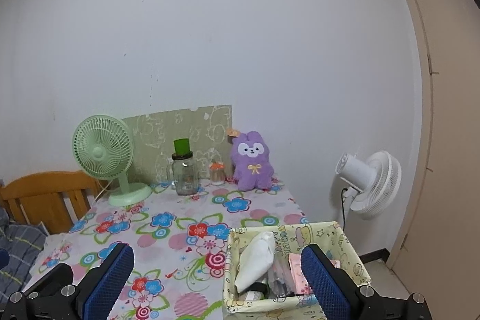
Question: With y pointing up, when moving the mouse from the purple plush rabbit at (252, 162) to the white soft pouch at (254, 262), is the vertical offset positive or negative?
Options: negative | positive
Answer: negative

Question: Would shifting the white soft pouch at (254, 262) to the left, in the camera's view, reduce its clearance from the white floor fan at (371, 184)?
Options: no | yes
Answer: no

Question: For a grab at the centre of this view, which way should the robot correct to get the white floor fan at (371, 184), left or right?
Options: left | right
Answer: right

